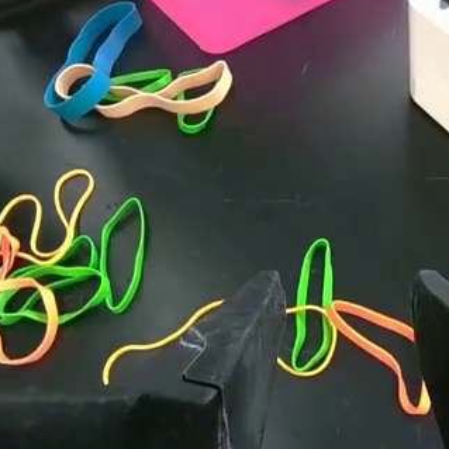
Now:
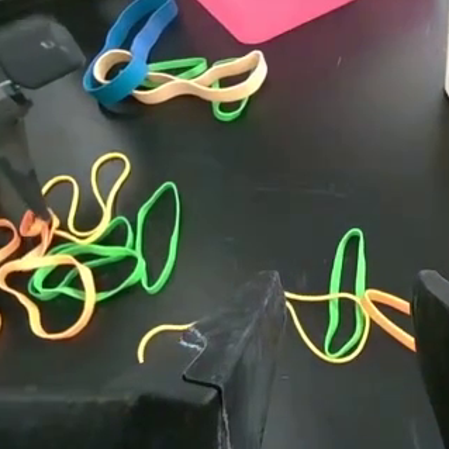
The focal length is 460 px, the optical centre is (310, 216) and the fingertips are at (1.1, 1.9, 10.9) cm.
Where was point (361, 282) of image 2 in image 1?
[328, 293]
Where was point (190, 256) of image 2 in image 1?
[156, 273]
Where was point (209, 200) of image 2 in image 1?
[174, 214]
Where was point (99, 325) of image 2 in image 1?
[63, 348]
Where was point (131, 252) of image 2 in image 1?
[95, 272]
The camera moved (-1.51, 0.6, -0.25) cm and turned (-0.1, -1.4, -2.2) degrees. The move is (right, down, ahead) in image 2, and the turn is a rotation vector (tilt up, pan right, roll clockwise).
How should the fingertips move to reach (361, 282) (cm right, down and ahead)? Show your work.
Same point in image 1: (328, 293)
Lens distortion: small
Corrected for the turn = (328, 293) rotated by (0.1, 1.4, 2.2) degrees = (336, 293)
Disparity in x = 336 − 361 = -25 px
Pixels from centre = 336 − 310 = 26 px
Depth = (focal length × move right − pixels from centre × move ahead) / disparity = (460 × (-1.51) − 26 × (-0.25)) / (-25) = (-694.6 − (-6.5)) / (-25) = -688.1 / (-25) = 27.5 cm
Right of the camera = (x − centre x) × depth / focal length = (361 − 310) × 27.5 / 460 = 3.0 cm
Down from the camera = (y − centre y) × depth / focal length = (282 − 216) × 27.5 / 460 = 3.9 cm
Offset = (right, down, depth) − fingertips = (3.0, 3.9, 27.5) − (1.1, 1.9, 10.9) = (1.9, 2.0, 16.6) cm
Would the fingertips close on that exact spot? no
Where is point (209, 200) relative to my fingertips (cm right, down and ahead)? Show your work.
Same point in image 1: (174, 214)
Lens distortion: small
Corrected for the turn = (174, 214) rotated by (0.1, 1.4, 2.2) degrees = (186, 208)
Disparity in x = 186 − 209 = -23 px
Pixels from centre = 186 − 310 = -124 px
Depth = (focal length × move right − pixels from centre × move ahead) / disparity = (460 × (-1.51) − (-124) × (-0.25)) / (-23) = (-694.6 − 31) / (-23) = -725.6 / (-23) = 31.5 cm
Right of the camera = (x − centre x) × depth / focal length = (209 − 310) × 31.5 / 460 = -6.9 cm
Down from the camera = (y − centre y) × depth / focal length = (200 − 216) × 31.5 / 460 = -1.1 cm
Offset = (right, down, depth) − fingertips = (-6.9, -1.1, 31.5) − (1.1, 1.9, 10.9) = (-8.0, -3.0, 20.6) cm
Would the fingertips close on that exact spot? no
